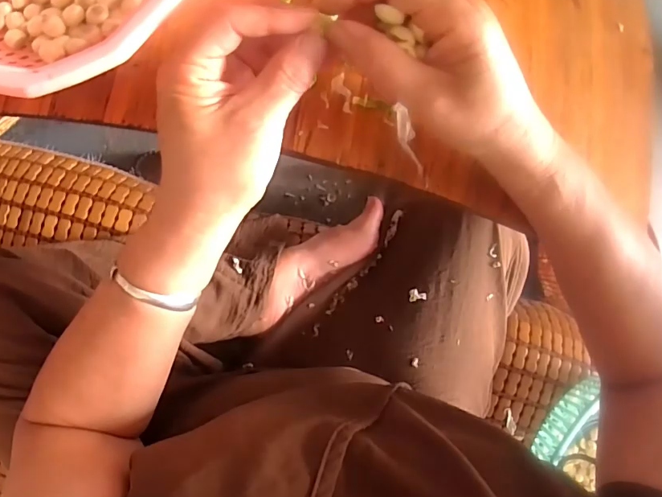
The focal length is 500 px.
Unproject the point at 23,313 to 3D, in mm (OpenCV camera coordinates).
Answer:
(-252, 48, 349)

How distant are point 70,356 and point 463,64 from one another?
29.5 cm

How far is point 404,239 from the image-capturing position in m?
0.54

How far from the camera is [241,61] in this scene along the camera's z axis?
261 millimetres

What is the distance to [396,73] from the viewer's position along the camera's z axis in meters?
0.23

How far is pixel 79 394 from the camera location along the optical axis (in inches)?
11.46

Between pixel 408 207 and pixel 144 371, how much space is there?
0.35 m

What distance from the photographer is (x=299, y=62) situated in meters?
0.23

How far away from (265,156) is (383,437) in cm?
18.3

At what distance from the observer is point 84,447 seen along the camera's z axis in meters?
0.28

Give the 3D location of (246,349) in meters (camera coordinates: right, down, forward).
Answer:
(-0.091, 0.109, 0.521)

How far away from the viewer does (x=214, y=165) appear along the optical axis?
237 millimetres

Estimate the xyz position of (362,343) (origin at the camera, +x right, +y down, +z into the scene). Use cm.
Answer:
(3.2, 9.1, 47.8)

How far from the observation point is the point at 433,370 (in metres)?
0.46

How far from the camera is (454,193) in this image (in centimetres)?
32.0
